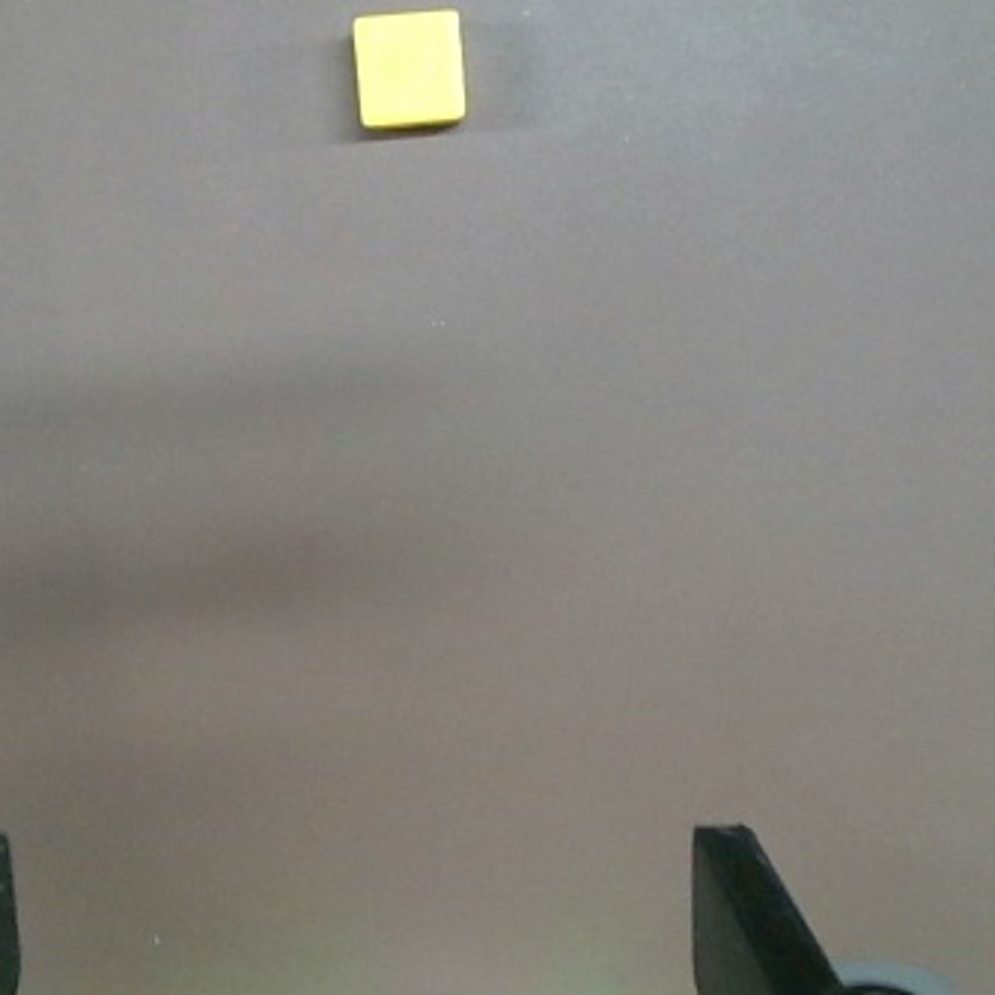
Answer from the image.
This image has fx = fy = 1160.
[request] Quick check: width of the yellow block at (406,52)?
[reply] 48 millimeters.
